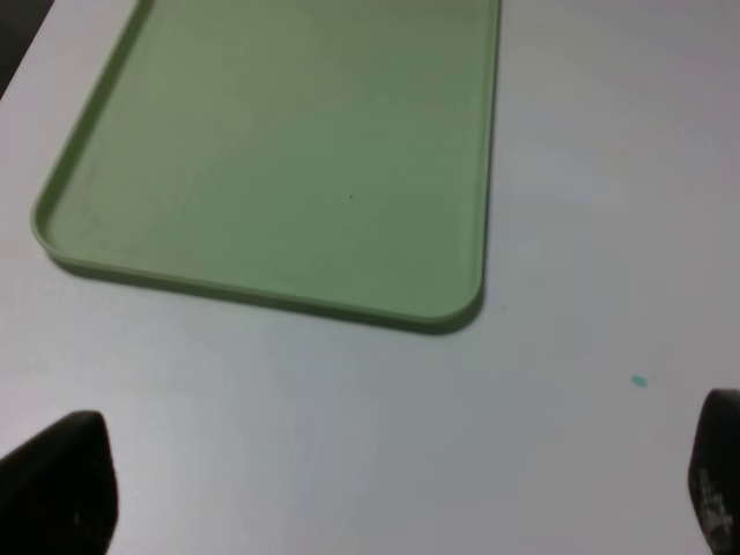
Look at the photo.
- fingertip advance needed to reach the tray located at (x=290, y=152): 36.0 cm
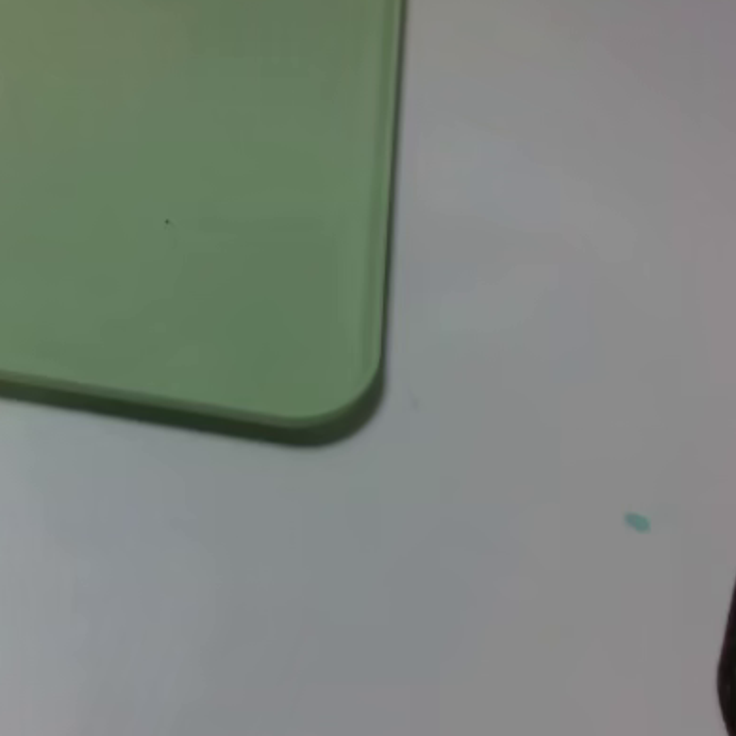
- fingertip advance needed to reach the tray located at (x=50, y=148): 35.8 cm
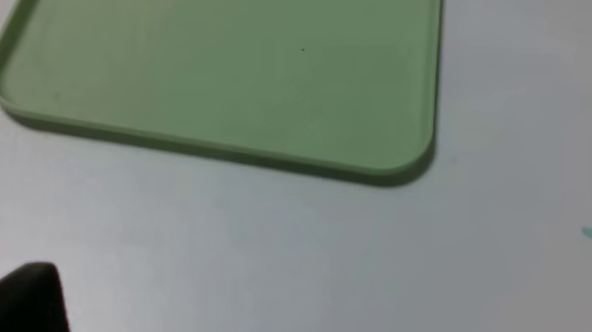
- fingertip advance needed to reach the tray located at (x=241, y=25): 34.4 cm
